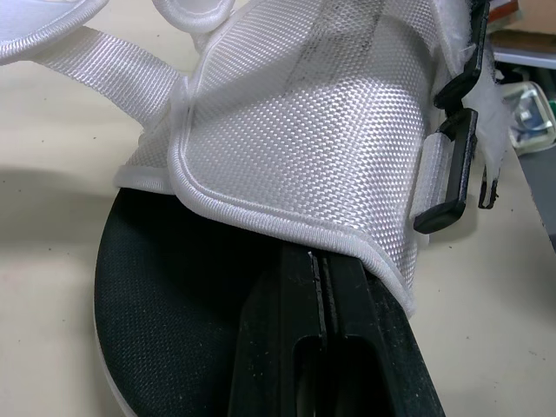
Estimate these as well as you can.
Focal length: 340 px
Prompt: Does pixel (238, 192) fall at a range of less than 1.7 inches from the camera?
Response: No.

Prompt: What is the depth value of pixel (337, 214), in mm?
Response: Approximately 74 millimetres.

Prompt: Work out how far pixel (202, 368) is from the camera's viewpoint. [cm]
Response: Approximately 9 centimetres.

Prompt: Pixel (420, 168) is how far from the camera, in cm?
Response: Approximately 9 centimetres.

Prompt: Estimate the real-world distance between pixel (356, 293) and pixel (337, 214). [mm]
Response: Approximately 18 millimetres.

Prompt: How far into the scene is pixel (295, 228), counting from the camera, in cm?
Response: Approximately 7 centimetres.

